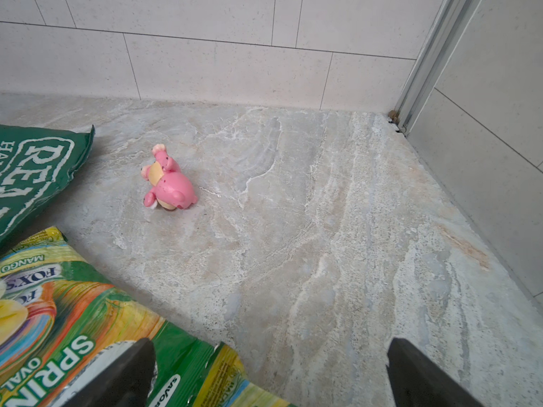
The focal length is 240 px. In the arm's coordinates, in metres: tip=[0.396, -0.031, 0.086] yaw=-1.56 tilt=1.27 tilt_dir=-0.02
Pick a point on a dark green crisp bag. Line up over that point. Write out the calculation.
Dark green crisp bag: pixel (6, 166)
Spot straight below the gripper: (263, 392)
Error right in the picture ≈ -0.253 m
Error up in the picture ≈ 0.158 m
Picture right, in the arm's axes = (cos(yaw), sin(yaw)) = (cos(-1.56), sin(-1.56)) = (0.011, -1.000)
Picture up, in the arm's axes = (-sin(yaw), cos(yaw)) = (1.000, 0.011)
Move = error right × picture right + error up × picture up = -0.253 × (0.011, -1.000) + 0.158 × (1.000, 0.011) = (0.155, 0.255) m
Goal = tip + move = (0.396, -0.031) + (0.155, 0.255) = (0.551, 0.224) m
Distance to move = √(0.155² + 0.255²) = 0.298 m
Lined up to begin with (within 0.02 m)? 0.298 ≥ 0.02, so no
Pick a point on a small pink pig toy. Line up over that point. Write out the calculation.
Small pink pig toy: pixel (171, 191)
Spot straight below the gripper: (263, 392)
Error right in the picture ≈ -0.088 m
Error up in the picture ≈ 0.130 m
Picture right, in the arm's axes = (cos(yaw), sin(yaw)) = (cos(-1.56), sin(-1.56)) = (0.011, -1.000)
Picture up, in the arm's axes = (-sin(yaw), cos(yaw)) = (1.000, 0.011)
Move = error right × picture right + error up × picture up = -0.088 × (0.011, -1.000) + 0.130 × (1.000, 0.011) = (0.129, 0.089) m
Goal = tip + move = (0.396, -0.031) + (0.129, 0.089) = (0.525, 0.058) m
Distance to move = √(0.129² + 0.089²) = 0.157 m
Lined up to begin with (within 0.02 m)? 0.157 ≥ 0.02, so no
